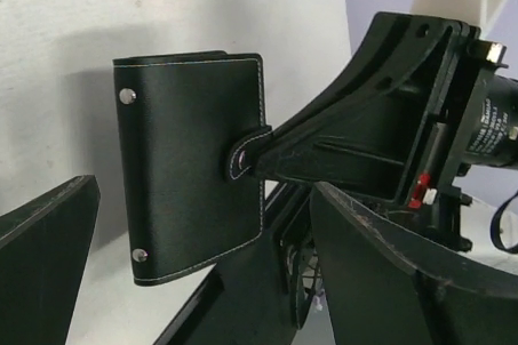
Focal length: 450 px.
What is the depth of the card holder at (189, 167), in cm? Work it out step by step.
Actual size ≈ 10.3 cm
Edge pixels: (186, 54), (204, 267)
Size in pixels = √((204 - 186)² + (267 - 54)²) = 214 px
Distance = focal length · actual size / size in pixels = 450 · 10.3 / 214 = 21.7 cm
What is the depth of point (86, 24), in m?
0.226
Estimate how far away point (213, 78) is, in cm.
21.1
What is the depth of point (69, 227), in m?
0.124
